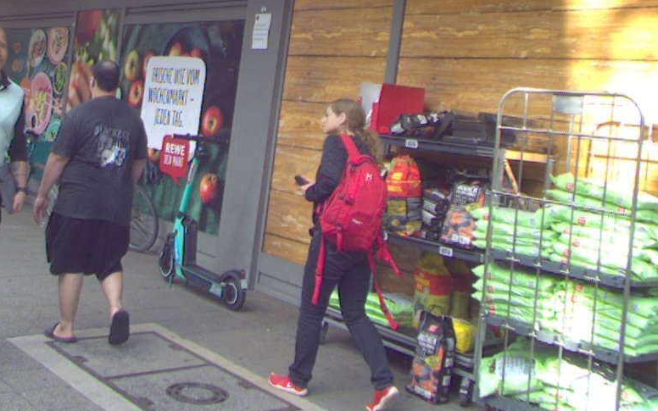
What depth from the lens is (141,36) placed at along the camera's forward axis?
890cm

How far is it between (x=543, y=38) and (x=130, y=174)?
2703mm

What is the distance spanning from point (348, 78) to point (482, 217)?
7.34ft

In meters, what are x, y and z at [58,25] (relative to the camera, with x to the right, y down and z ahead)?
(-3.52, -2.24, 10.38)

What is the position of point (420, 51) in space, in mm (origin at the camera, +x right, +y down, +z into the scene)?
(637, -1076, 6099)

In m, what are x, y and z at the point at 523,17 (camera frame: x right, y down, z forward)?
(1.23, -1.16, 5.50)

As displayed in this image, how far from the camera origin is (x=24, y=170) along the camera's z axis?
466 cm

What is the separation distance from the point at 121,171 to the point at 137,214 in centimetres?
31

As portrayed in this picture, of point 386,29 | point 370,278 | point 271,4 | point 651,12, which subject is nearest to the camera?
point 370,278

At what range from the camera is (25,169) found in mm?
4667

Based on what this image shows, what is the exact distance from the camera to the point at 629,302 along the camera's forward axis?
4139 millimetres

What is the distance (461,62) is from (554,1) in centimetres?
74

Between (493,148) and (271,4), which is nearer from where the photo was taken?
(493,148)

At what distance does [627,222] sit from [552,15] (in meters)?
1.65

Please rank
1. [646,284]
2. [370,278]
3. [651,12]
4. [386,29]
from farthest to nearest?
[386,29] > [651,12] > [370,278] > [646,284]

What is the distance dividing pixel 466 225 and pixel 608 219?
0.89 m

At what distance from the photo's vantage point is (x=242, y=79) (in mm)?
7342

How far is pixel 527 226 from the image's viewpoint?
451 cm

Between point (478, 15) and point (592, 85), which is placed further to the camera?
point (478, 15)

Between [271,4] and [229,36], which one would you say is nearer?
[271,4]

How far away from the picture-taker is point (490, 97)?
568cm

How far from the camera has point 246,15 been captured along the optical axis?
7.43 m

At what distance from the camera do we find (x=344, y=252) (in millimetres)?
4477
